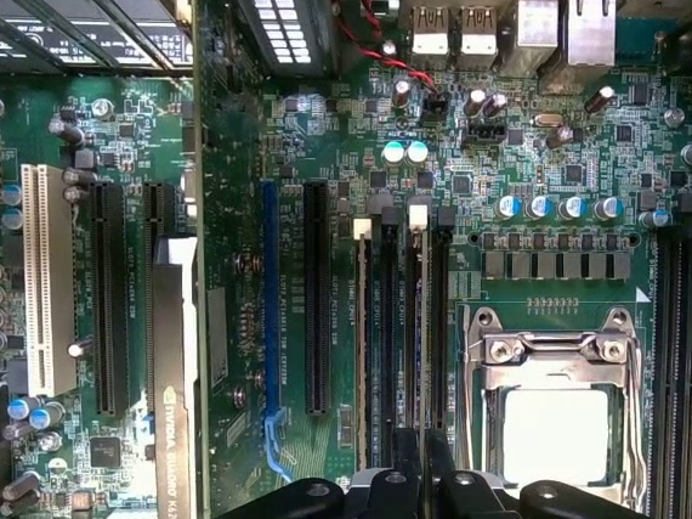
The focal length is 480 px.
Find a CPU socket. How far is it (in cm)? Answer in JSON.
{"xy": [554, 419], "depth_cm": 19.1}
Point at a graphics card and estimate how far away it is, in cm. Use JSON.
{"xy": [175, 389], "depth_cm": 12.3}
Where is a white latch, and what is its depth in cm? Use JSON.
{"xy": [419, 218], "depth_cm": 17.3}
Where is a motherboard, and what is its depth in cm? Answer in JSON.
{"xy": [566, 159], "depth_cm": 19.3}
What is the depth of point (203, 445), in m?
0.123
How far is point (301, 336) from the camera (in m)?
0.193
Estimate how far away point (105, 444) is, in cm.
19.1
